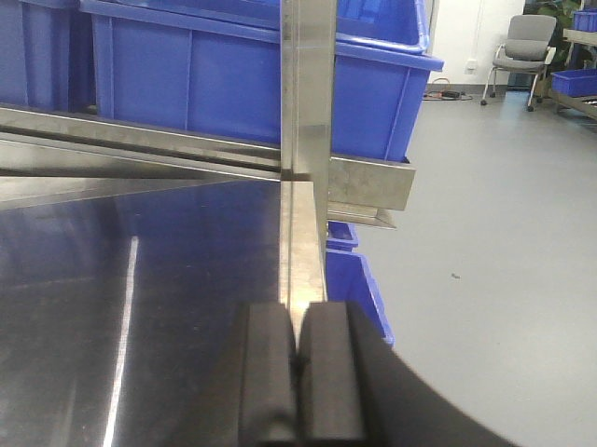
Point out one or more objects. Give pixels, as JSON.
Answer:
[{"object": "grey chair", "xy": [520, 58]}]

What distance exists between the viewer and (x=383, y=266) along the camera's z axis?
1736 mm

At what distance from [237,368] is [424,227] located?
201.9 centimetres

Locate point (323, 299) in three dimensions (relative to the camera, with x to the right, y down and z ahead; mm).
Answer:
(22, 73, 365)

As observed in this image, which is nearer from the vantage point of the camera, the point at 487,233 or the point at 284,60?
the point at 284,60

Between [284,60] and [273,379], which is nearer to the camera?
[273,379]

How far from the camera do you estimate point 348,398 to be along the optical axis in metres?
0.085

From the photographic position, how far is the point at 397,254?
5.948 feet

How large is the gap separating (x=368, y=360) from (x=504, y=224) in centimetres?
216.6

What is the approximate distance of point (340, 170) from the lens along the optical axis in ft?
2.089

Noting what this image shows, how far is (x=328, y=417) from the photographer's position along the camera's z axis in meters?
0.081

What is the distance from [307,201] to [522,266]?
148.9 centimetres

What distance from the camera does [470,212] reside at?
7.083 feet

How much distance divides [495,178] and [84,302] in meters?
2.555

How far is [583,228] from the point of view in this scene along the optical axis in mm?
2019

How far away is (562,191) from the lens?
2.397m

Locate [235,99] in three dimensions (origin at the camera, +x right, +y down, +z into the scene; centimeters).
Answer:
(-8.2, -14.8, 62.5)

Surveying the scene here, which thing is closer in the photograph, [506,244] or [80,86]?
[80,86]
